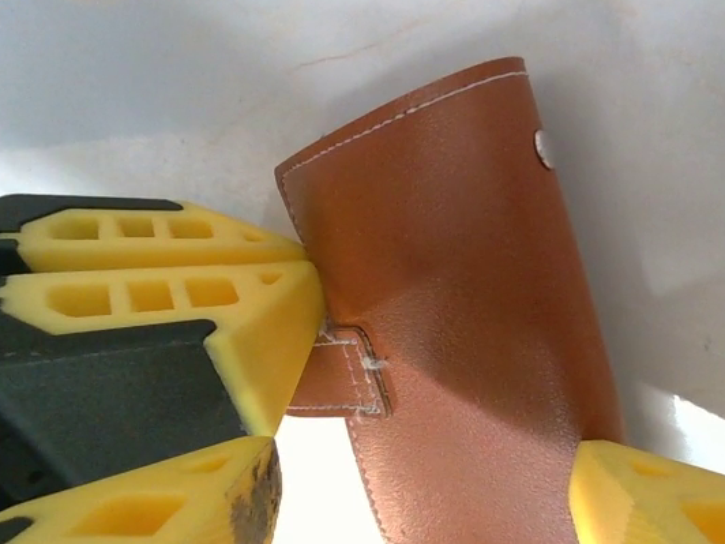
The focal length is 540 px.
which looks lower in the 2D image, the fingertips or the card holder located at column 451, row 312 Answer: the fingertips
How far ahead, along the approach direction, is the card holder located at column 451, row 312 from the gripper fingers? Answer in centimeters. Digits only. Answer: 1.8
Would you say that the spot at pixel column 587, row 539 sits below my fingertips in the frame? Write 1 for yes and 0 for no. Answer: 1
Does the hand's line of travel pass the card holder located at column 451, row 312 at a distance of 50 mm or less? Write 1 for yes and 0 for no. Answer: 1
